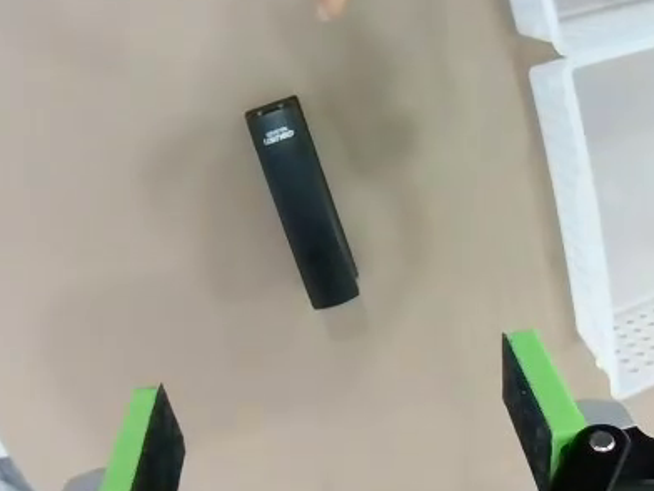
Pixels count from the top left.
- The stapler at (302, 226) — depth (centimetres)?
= 31.9
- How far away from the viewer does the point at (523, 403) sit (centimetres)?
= 12.4
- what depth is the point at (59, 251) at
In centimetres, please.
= 36.2
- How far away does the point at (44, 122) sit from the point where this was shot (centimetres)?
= 33.6
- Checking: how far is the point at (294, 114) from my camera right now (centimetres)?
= 31.4
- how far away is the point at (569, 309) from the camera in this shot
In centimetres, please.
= 40.5
